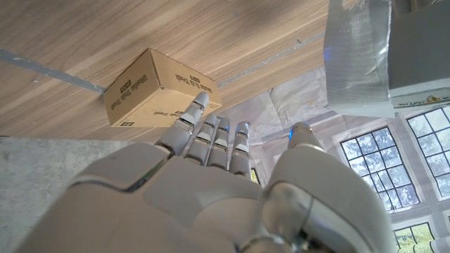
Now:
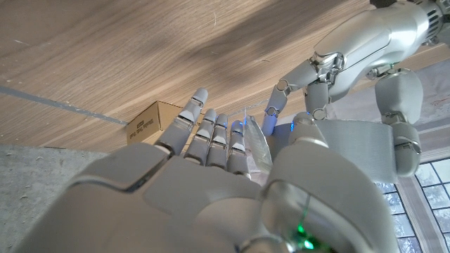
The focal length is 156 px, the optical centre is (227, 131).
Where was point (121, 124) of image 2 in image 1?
[95, 91]
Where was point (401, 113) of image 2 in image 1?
out of view
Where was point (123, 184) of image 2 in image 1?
on the gripper
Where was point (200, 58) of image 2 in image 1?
out of view
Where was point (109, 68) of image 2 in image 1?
out of view
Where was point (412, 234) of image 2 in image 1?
[409, 182]
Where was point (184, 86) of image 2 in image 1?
[190, 20]
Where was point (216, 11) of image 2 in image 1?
out of view
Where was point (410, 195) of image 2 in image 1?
[408, 147]
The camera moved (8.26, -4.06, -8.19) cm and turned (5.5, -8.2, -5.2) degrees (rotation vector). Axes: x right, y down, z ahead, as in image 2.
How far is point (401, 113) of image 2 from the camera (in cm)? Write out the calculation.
In image 1: out of view, so can't triangulate
Depth by eye ≈ 17.3 cm
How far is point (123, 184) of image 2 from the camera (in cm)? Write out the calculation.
In image 1: it moves with the camera, so can't triangulate
Depth by eye ≈ 5.5 cm
